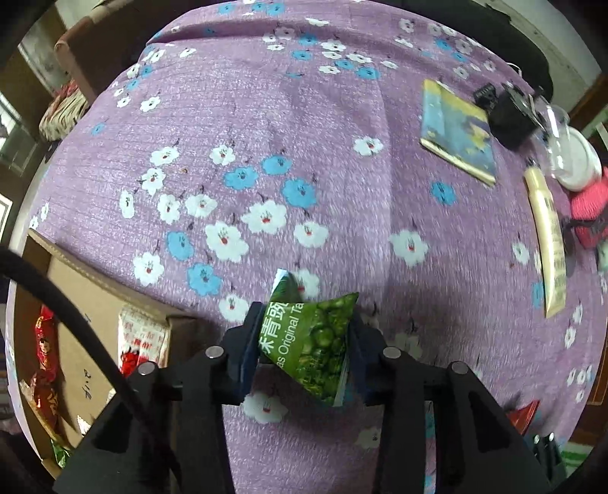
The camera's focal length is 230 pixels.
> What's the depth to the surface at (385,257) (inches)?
5.1 inches.
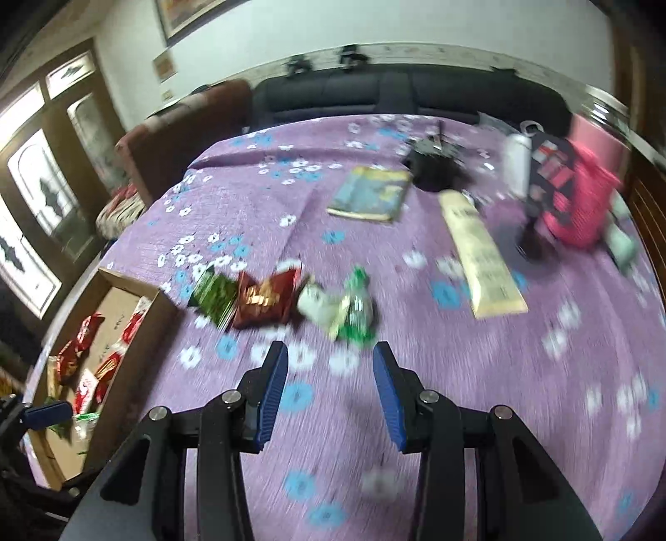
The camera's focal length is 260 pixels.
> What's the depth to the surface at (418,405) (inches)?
2.8 inches.
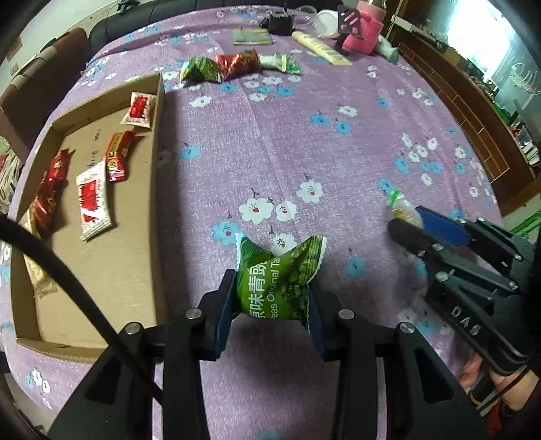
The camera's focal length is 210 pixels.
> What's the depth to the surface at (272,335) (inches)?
5.1 inches.
